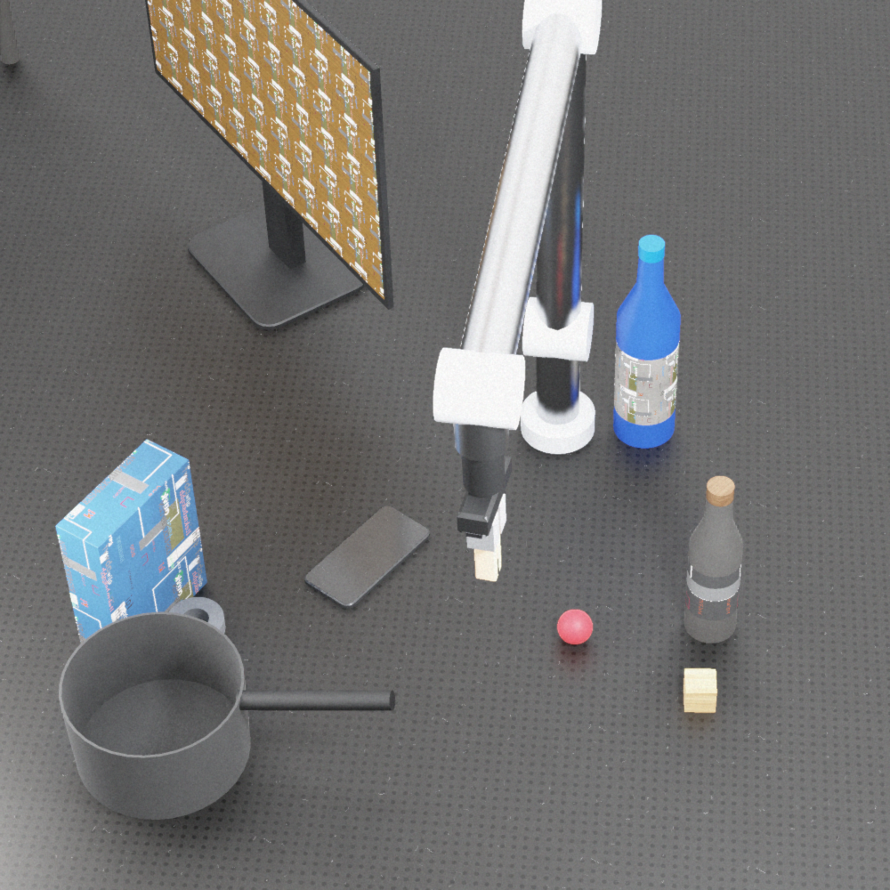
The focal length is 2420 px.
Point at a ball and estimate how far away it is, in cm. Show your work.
Pixel: (575, 627)
Endpoints: (558, 627), (592, 627)
Size in the image = 592 - 558 = 34 px
Actual size ~ 3.8 cm
Depth = focal length * actual size / size in the image = 2420 * 3.8 / 34 = 270.5 cm
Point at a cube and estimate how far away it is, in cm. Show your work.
Pixel: (699, 690)
Endpoints: (699, 669), (699, 711)
Size in the image = 711 - 669 = 42 px
Actual size ~ 4.6 cm
Depth = focal length * actual size / size in the image = 2420 * 4.6 / 42 = 265.0 cm
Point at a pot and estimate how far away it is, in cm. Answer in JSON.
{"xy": [169, 707], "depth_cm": 272.1}
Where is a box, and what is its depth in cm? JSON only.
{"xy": [133, 541], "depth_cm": 267.4}
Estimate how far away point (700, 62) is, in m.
3.531
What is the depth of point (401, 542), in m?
2.880
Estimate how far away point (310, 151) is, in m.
2.965
